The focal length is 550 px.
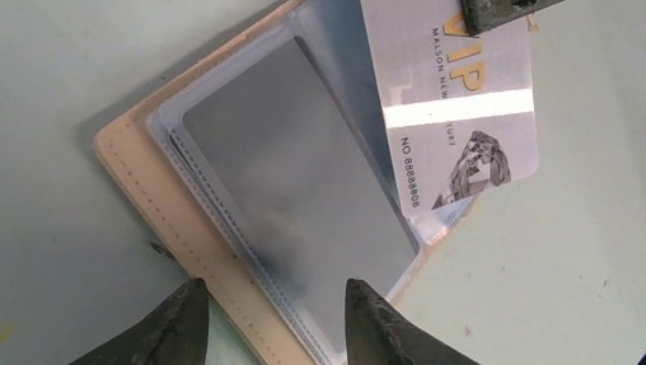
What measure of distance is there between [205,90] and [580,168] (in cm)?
21.9

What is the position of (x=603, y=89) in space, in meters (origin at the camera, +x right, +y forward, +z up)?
(0.155, 0.321, 0.051)

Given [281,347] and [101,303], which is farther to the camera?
[281,347]

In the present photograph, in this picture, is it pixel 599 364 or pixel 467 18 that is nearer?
pixel 467 18

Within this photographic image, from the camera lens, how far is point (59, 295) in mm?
126

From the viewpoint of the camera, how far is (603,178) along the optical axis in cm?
30.9

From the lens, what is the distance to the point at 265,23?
0.563 ft

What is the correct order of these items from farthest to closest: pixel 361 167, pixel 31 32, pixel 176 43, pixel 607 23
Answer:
pixel 607 23, pixel 361 167, pixel 176 43, pixel 31 32

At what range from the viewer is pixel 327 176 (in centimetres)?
17.2

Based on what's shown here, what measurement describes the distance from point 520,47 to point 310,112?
72 millimetres

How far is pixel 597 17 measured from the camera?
1.069ft

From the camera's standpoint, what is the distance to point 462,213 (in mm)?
220

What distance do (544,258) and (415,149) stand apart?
0.118 m

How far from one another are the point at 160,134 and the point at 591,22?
272mm

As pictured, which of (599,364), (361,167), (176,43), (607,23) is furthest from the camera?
(607,23)

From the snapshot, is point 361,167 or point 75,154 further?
point 361,167

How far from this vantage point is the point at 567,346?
26.7 cm

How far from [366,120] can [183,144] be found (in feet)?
0.217

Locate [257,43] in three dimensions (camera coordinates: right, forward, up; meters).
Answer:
(-0.020, 0.166, 0.041)

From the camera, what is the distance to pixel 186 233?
0.147m

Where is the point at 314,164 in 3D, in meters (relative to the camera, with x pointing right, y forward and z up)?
(-0.003, 0.170, 0.005)

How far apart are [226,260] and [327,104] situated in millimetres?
60

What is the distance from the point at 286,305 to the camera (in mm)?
159
